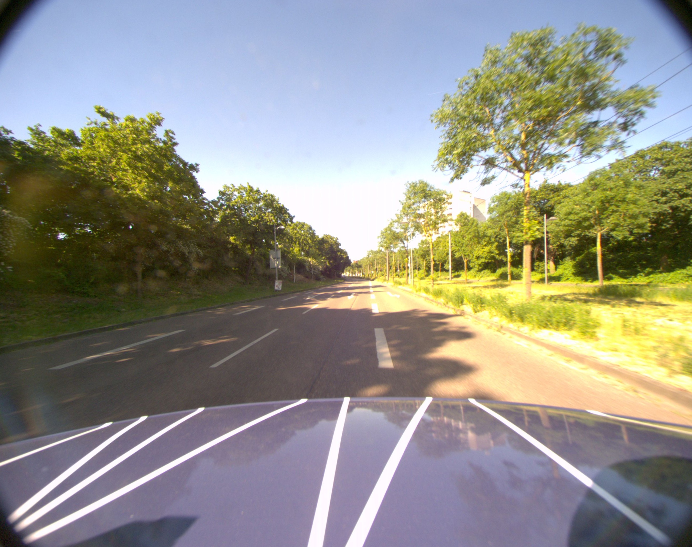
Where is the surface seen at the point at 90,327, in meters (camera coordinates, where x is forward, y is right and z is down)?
(8.36, -8.85, 1.76)

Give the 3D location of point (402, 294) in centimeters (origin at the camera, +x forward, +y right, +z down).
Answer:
(1919, 433, 144)

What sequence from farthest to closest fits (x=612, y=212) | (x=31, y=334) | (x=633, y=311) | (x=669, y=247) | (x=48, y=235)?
1. (x=669, y=247)
2. (x=612, y=212)
3. (x=48, y=235)
4. (x=633, y=311)
5. (x=31, y=334)

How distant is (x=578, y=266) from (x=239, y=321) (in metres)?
41.5

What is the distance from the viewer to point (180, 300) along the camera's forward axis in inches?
581

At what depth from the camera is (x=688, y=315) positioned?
7740 mm

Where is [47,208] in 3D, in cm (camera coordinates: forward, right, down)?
(1035, -1279, -287)

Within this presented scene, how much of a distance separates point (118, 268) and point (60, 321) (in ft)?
22.5

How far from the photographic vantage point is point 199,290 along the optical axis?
1750 centimetres

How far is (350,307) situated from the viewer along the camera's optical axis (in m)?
12.7

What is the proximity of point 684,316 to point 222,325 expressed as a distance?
14.6 meters

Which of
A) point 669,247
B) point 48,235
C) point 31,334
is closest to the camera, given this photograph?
point 31,334

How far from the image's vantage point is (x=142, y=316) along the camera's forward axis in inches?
411

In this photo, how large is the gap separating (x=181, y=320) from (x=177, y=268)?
30.9 feet

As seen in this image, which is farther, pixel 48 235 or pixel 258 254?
pixel 258 254

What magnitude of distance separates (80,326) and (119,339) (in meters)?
2.51

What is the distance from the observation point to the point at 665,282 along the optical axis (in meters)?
21.1

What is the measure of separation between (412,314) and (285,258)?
87.2 feet

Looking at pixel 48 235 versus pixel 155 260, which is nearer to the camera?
pixel 48 235

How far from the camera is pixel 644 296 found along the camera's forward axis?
36.7 ft

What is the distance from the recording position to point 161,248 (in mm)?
15014

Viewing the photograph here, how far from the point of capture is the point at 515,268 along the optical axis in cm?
4246

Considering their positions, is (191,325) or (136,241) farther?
(136,241)
